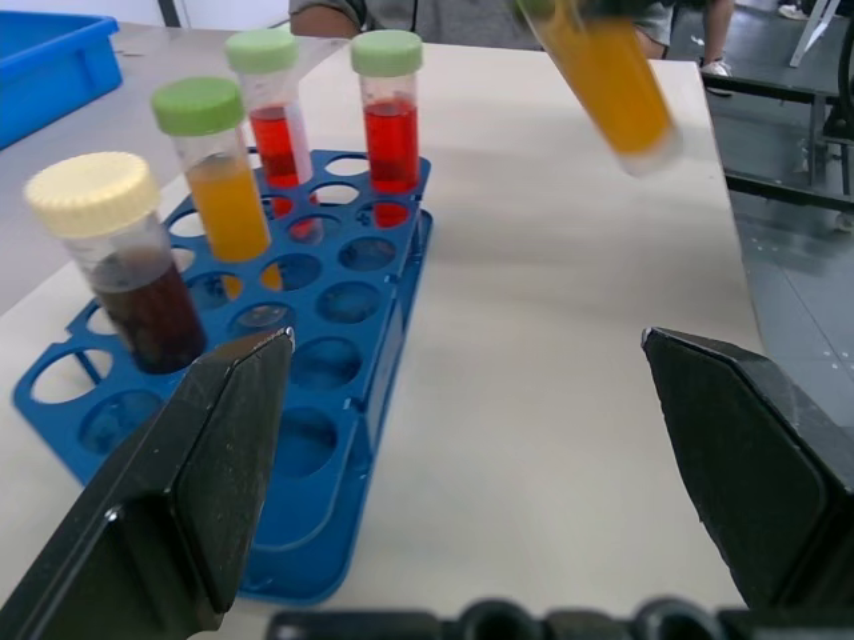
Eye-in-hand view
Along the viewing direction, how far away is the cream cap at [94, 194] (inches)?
5.8 inches
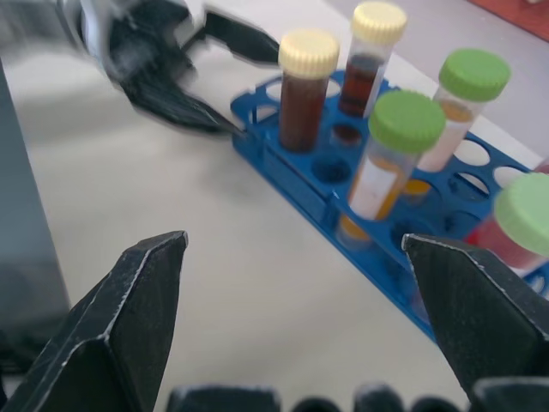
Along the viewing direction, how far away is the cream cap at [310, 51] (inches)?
7.4 inches
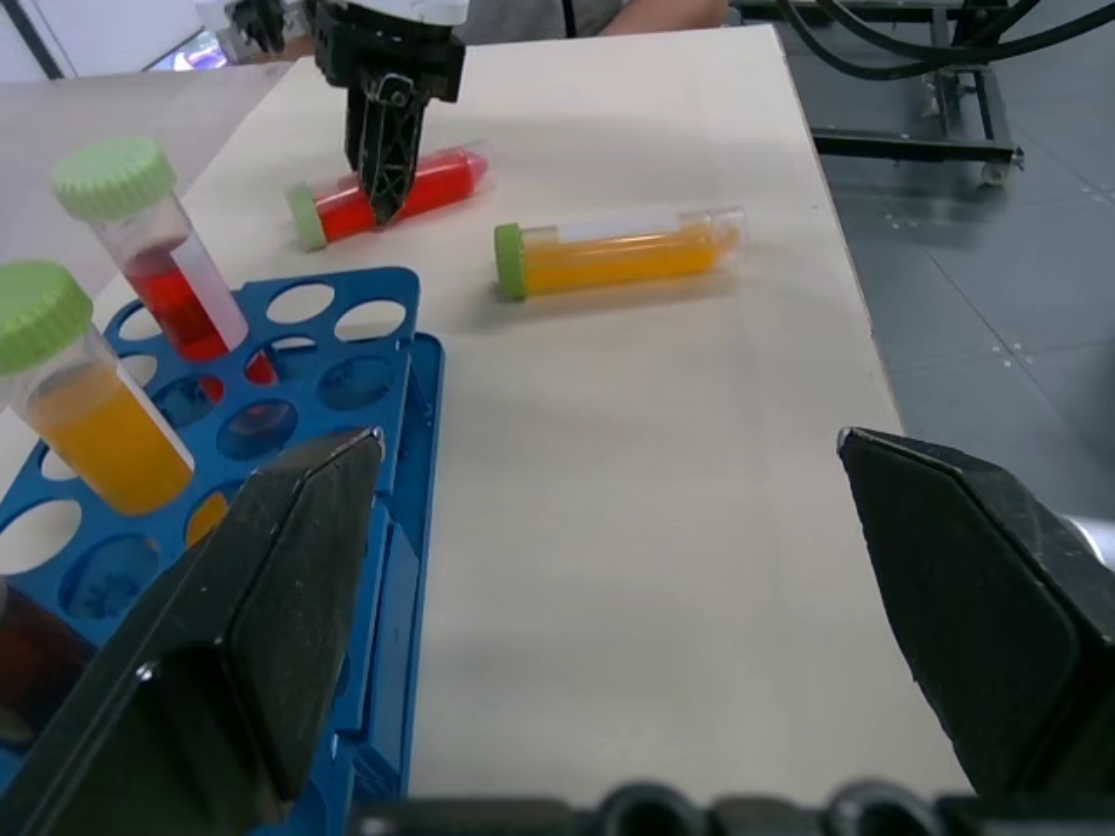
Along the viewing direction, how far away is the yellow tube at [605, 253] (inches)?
12.5 inches
